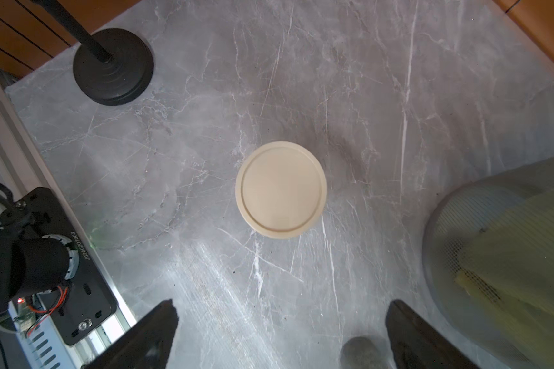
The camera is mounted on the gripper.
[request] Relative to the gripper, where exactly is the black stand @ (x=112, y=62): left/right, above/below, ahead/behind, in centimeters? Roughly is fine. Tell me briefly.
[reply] 26 cm to the left, 10 cm up and 31 cm forward, gripper frame.
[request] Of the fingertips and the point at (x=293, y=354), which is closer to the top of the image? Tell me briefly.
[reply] The fingertips are closer to the top edge than the point at (x=293, y=354).
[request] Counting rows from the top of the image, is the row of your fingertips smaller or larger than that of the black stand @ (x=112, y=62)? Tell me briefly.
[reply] The row number is larger for the fingertips.
